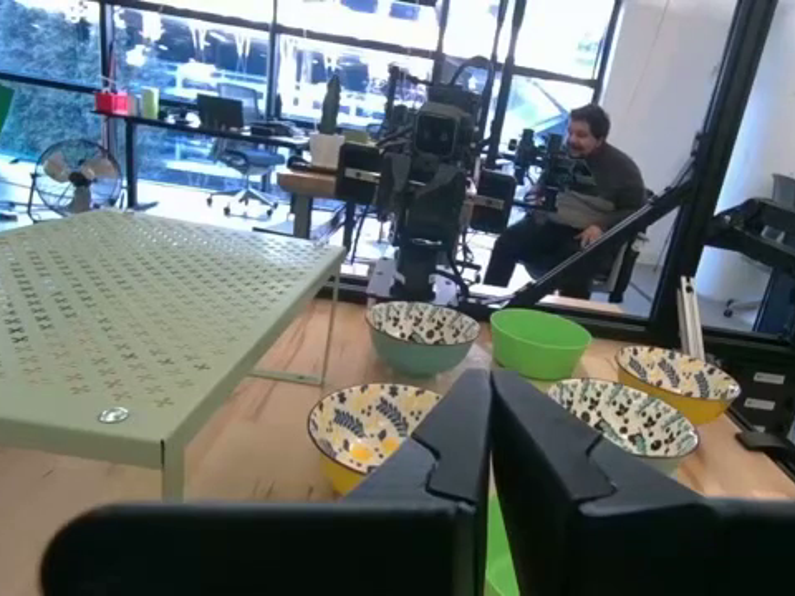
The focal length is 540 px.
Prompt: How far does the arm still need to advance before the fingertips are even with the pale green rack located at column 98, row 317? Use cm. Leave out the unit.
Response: 15.0

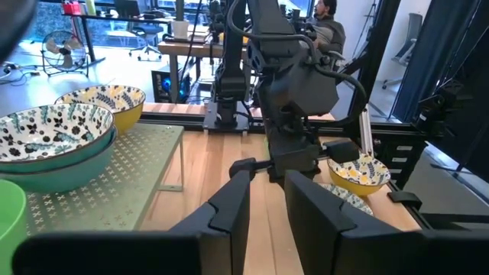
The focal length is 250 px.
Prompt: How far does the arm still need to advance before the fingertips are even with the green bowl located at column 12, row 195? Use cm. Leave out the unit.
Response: 8.6

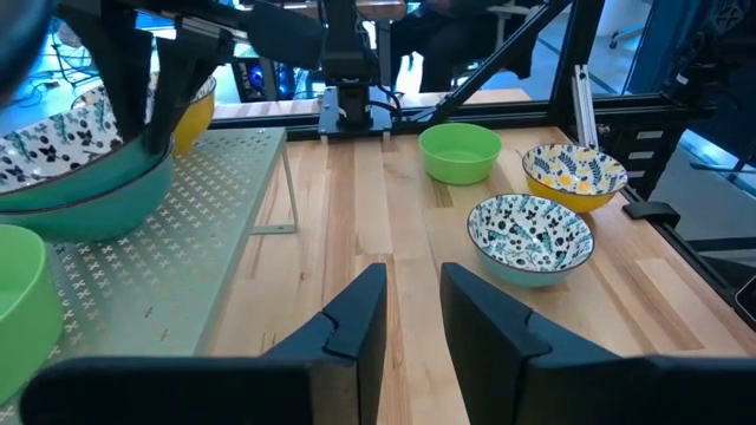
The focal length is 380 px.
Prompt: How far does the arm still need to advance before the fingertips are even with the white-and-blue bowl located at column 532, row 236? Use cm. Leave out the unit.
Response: 30.3

